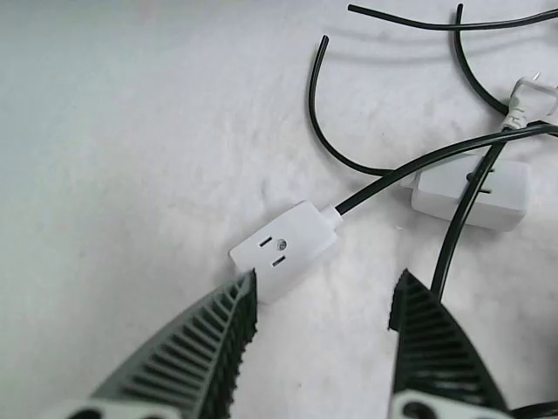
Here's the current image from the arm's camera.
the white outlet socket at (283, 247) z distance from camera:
16.8 cm
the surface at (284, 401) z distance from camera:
16.2 cm
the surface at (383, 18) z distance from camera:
21.6 cm
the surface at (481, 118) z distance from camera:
19.5 cm
